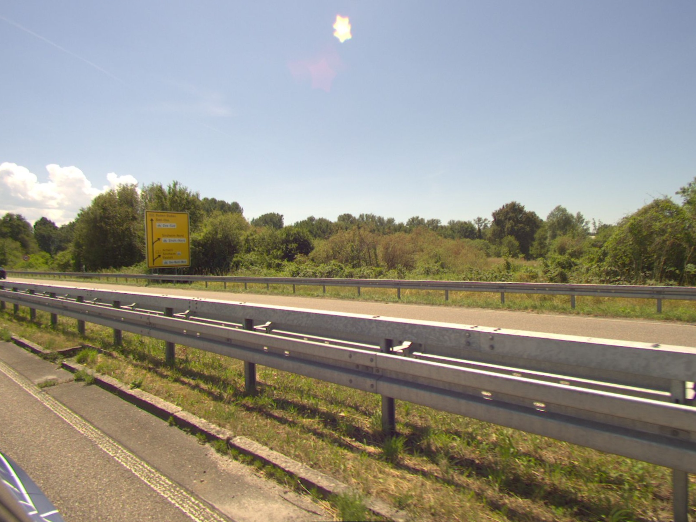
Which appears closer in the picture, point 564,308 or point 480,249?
point 564,308

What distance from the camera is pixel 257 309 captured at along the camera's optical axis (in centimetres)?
1519

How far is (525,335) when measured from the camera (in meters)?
8.58

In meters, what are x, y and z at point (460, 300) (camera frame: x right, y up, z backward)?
(3.92, -1.36, -15.12)

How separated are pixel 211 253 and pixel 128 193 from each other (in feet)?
76.5

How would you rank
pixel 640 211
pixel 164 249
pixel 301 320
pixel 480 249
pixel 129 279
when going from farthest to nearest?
pixel 480 249 > pixel 129 279 > pixel 164 249 > pixel 640 211 > pixel 301 320

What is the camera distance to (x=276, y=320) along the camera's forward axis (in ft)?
39.3

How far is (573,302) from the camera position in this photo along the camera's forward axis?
13.2m

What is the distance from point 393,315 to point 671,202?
33.5 ft

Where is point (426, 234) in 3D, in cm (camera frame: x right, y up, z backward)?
(818, 266, -4496)

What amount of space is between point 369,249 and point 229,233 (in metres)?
12.6

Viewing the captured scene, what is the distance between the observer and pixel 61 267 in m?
53.2

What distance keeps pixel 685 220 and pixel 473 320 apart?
8378 mm

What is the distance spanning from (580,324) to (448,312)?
3.75 meters

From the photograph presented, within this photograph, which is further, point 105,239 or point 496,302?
point 105,239

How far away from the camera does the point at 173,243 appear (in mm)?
33248

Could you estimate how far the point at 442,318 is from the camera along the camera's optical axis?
1147 cm

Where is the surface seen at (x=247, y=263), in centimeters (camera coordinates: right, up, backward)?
(-762, -17, -3306)

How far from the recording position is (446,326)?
32.6 feet

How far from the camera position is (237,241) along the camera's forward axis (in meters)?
35.0

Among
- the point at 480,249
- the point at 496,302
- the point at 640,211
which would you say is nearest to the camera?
the point at 496,302

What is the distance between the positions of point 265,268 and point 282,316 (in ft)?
68.2

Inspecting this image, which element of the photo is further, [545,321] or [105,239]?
[105,239]
